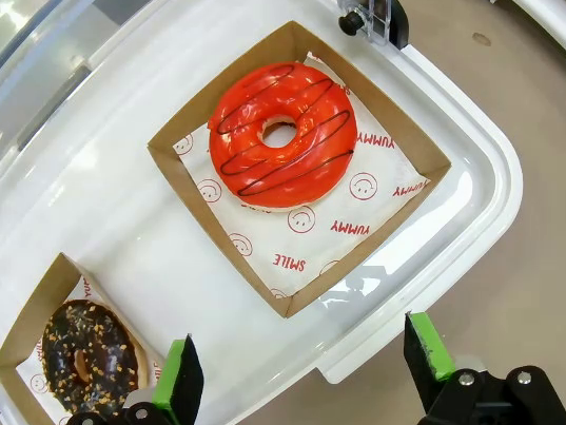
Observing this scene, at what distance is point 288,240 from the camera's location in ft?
0.793

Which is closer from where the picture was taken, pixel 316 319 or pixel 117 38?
pixel 316 319

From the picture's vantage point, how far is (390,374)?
22.6 centimetres

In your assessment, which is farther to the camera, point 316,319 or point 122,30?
point 122,30

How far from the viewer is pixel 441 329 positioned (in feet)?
0.736

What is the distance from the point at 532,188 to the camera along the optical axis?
22.5 cm

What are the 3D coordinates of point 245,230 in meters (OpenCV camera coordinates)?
(-0.024, 0.011, 0.244)

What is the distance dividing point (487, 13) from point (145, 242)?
0.318m

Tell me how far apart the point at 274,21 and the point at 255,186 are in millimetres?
136

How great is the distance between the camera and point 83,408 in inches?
8.39

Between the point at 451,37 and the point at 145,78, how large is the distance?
0.242 metres

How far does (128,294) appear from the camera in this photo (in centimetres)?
25.5

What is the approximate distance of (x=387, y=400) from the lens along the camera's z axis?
0.223 m

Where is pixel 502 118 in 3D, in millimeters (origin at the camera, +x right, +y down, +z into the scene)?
(156, -67, 235)

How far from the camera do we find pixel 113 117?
0.926 ft

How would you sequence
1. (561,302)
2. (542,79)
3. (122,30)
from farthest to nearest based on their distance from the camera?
(122,30)
(542,79)
(561,302)

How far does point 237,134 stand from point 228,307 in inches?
4.35

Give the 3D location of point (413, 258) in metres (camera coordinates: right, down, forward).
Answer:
(0.078, 0.028, 0.219)

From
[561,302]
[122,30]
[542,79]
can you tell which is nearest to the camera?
[561,302]

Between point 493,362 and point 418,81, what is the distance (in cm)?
19.1

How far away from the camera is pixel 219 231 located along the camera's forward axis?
0.754 ft

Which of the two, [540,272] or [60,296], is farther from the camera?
[60,296]

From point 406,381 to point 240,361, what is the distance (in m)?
0.109
